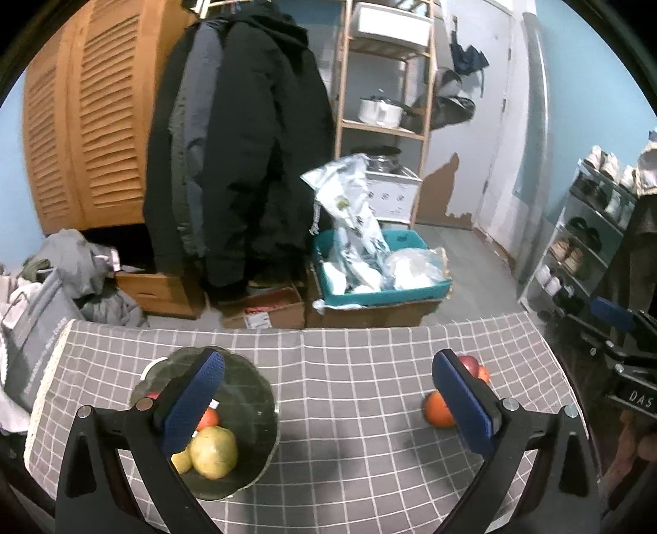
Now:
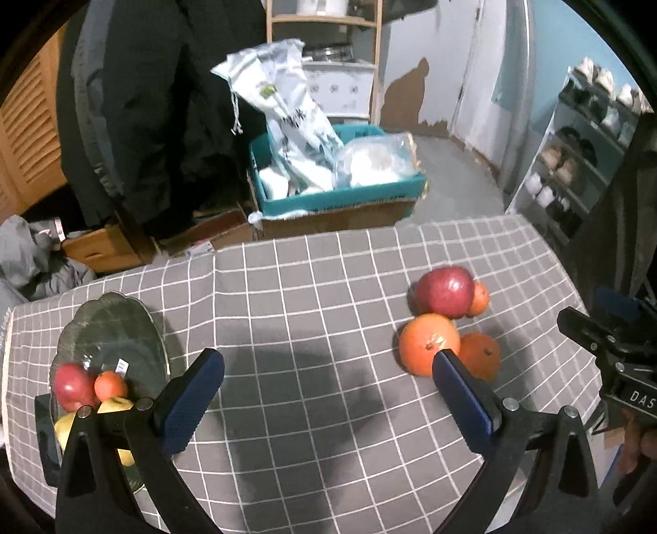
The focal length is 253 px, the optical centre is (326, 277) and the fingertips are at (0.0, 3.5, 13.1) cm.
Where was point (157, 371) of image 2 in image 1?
[247, 410]
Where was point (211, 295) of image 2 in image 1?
[301, 362]
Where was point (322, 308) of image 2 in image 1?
[377, 380]
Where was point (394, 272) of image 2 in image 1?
[425, 358]
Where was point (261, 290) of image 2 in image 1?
[336, 363]
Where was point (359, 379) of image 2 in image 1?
[398, 426]
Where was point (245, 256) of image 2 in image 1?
[325, 338]
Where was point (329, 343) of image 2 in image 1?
[380, 403]
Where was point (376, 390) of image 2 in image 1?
[409, 434]
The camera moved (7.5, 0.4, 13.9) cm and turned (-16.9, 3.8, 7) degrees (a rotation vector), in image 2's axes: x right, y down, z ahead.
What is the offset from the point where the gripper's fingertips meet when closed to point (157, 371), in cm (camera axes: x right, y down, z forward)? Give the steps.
In image 1: (247, 410)
Lens distortion: too large to triangulate
Estimated depth: about 22.9 cm
Right of the camera: about -19.5 cm
Down from the camera: about 10.9 cm
From the fingertips = (right, down, depth) - fingertips = (-19.5, 10.9, 22.9) - (0.0, 3.5, 13.1) = (-19.5, 7.4, 9.8) cm
Is that point where the fingertips would close? no
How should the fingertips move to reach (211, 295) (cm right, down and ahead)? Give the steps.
In image 1: (301, 362)
Lens distortion: too large to triangulate
Estimated depth: about 27.0 cm
Right of the camera: about -13.4 cm
Down from the camera: about 2.1 cm
From the fingertips = (right, down, depth) - fingertips = (-13.4, 2.1, 27.0) - (0.0, 3.5, 13.1) = (-13.4, -1.4, 13.9) cm
Is that point where the fingertips would close? no
